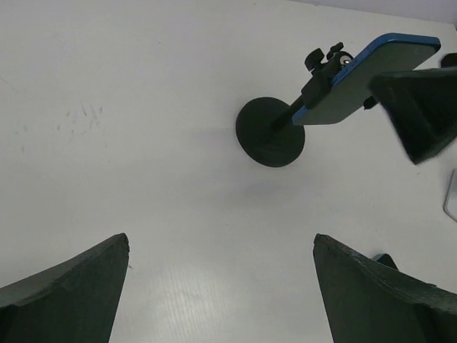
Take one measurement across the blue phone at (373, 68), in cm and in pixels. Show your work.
True size: about 14.2 cm
Opposite edges: (297, 124), (419, 36)
Apparent size = sqrt((419 - 297)^2 + (124 - 36)^2) = 150 px
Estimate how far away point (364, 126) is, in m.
0.58
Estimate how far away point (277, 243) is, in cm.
46.0
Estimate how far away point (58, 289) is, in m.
0.09
